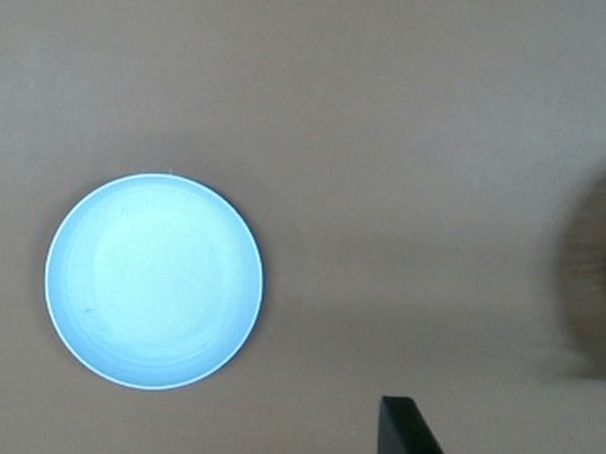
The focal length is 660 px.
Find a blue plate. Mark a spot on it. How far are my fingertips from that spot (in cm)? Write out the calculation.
Where the fingertips would meet: pixel (185, 435), depth: about 16.4 cm
Blue plate: pixel (156, 265), depth: about 61.4 cm
Ahead = object depth - fingertip depth = 61.4 - 16.4 = 45.0 cm
Right of the fingertips: about -5.6 cm
Down from the fingertips: about 1.1 cm
Straight-line distance = sqrt(ahead^2 + right^2 + down^2) = sqrt(45.0^2 + (-5.6)^2 + 1.1^2) = 45.4 cm
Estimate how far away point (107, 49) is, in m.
0.61
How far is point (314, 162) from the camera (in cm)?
62.1
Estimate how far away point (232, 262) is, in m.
0.61
